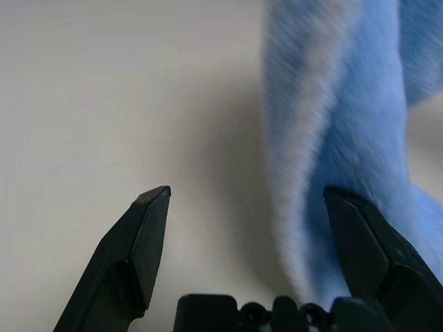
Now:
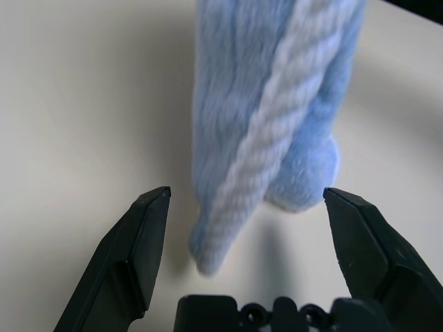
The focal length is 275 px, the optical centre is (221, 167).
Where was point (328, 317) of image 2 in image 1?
on the gripper
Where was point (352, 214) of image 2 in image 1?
on the gripper
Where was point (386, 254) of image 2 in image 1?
on the gripper
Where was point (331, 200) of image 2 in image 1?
on the gripper
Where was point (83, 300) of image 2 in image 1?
on the gripper
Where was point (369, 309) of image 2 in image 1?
on the gripper
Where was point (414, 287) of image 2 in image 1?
on the gripper
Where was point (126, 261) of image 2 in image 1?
on the gripper
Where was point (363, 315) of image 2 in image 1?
on the gripper
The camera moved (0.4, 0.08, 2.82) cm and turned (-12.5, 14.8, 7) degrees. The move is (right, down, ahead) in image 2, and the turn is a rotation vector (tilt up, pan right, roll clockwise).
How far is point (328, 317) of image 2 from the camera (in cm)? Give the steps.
Match in image 1: it moves with the camera, so can't triangulate
Estimated depth ≈ 6.0 cm
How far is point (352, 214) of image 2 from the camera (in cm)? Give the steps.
Match in image 1: it moves with the camera, so can't triangulate
Estimated depth ≈ 9.4 cm
